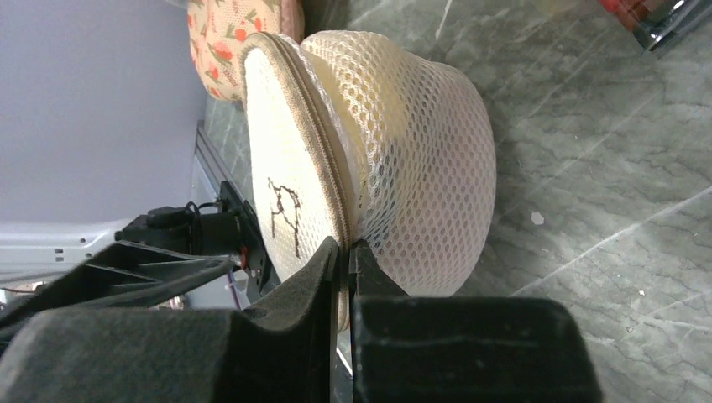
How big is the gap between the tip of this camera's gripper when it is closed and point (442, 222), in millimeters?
43

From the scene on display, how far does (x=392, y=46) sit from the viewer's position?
15.6 cm

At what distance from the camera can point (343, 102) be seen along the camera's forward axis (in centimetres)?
13.6

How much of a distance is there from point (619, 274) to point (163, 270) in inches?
9.51

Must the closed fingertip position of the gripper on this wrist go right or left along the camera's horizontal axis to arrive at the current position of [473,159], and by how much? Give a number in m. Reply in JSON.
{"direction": "right", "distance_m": 0.057}

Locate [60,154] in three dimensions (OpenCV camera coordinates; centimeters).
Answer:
(-51.4, -7.8, 61.4)

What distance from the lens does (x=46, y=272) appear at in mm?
626

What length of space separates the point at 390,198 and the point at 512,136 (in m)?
0.10

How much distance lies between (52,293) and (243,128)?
1.217 ft

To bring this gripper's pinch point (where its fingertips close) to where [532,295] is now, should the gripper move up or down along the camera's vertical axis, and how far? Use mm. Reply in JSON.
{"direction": "down", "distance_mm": 34}

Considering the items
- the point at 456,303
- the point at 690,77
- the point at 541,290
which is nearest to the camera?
the point at 456,303

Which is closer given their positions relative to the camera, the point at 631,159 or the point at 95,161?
the point at 631,159

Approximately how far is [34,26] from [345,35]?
2.001 ft

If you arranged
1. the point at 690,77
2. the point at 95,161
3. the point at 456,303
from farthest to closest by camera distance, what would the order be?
the point at 95,161
the point at 690,77
the point at 456,303

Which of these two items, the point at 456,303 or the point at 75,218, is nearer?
the point at 456,303

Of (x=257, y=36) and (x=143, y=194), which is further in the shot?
(x=143, y=194)

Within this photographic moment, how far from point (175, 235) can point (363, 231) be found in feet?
1.26

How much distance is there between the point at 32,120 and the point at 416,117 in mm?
694

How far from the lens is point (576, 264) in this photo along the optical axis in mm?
181

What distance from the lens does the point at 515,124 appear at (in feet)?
0.66

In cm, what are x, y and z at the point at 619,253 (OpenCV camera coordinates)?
(11.8, 2.4, 16.5)

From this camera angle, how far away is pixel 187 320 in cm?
3.3

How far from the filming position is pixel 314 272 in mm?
104

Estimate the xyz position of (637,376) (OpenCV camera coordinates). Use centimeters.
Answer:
(12.4, 8.0, 16.2)

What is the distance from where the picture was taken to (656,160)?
152mm

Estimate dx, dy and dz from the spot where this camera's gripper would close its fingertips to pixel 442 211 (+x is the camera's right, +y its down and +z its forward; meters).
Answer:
(0.040, -0.014, 0.008)

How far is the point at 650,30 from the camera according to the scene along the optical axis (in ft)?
0.47
